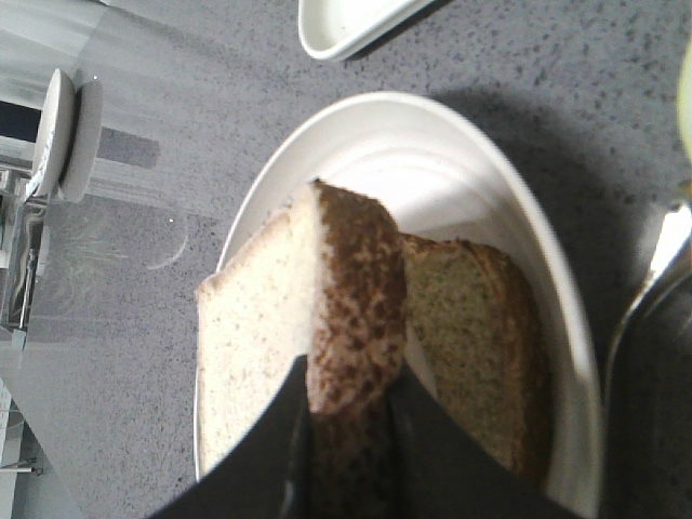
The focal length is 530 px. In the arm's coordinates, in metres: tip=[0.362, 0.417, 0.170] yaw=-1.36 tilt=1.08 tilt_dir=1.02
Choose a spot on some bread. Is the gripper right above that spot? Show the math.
Bread: at (471, 305)
Going straight down, the gripper lands at: (443, 394)
Offset right in the picture ≈ 0.011 m
Offset up in the picture ≈ 0.020 m
Picture right, in the arm's axes = (cos(yaw), sin(yaw)) = (cos(-1.36), sin(-1.36)) = (0.209, -0.978)
Picture up, in the arm's axes = (-sin(yaw), cos(yaw)) = (0.978, 0.209)
Move = offset right × picture right + offset up × picture up = 0.011 × (0.209, -0.978) + 0.020 × (0.978, 0.209) = (0.022, -0.007) m
New position = tip + move = (0.362, 0.417) + (0.022, -0.007) = (0.384, 0.410) m
Distance to move = √(0.022² + (-0.007)²) = 0.023 m
Lined up (within 0.02 m)? 0.023 ≥ 0.02, so no
